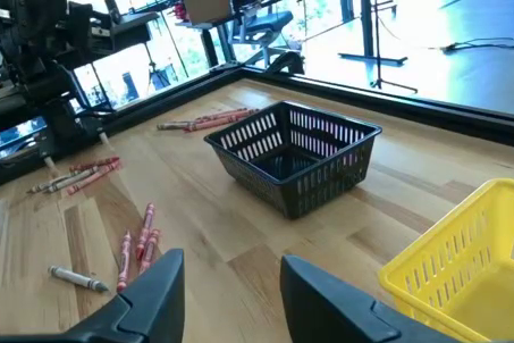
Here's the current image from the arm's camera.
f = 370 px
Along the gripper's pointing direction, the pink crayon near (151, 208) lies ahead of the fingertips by 303 mm.
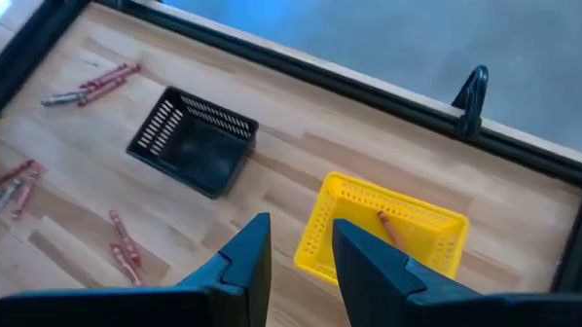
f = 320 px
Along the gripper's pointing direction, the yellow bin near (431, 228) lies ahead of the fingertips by 226 mm.
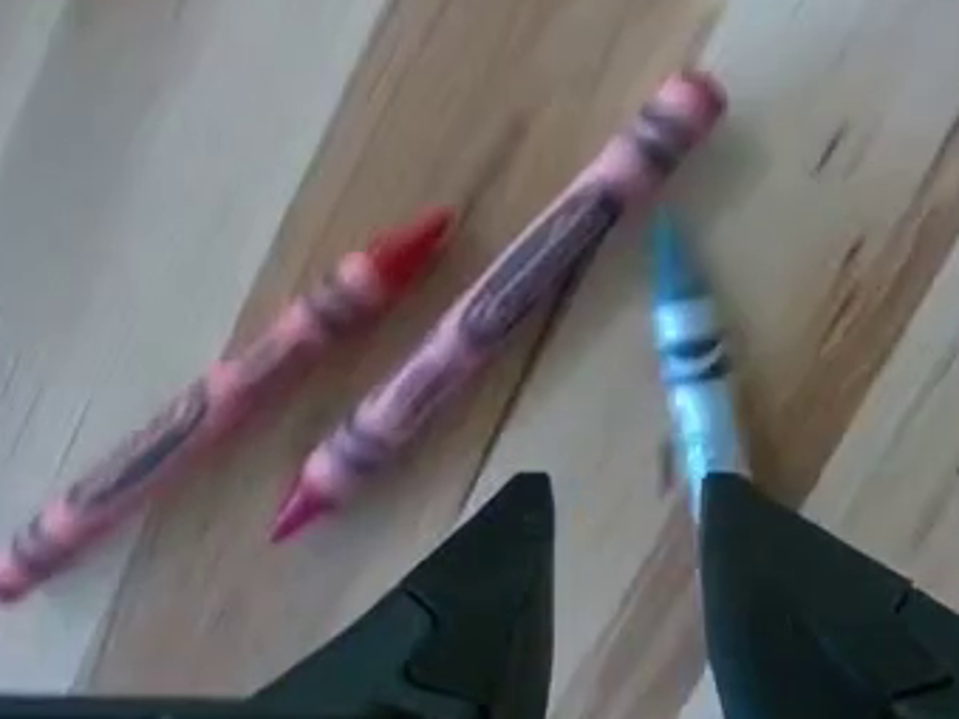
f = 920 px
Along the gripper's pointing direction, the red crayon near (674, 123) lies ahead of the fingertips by 32 mm.
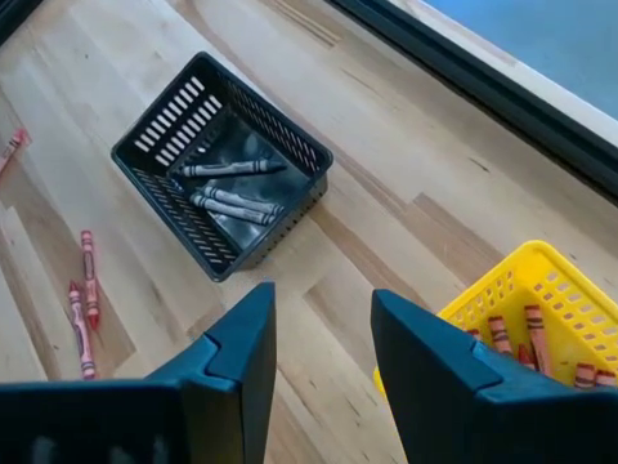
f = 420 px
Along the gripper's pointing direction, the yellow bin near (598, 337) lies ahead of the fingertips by 89 mm.
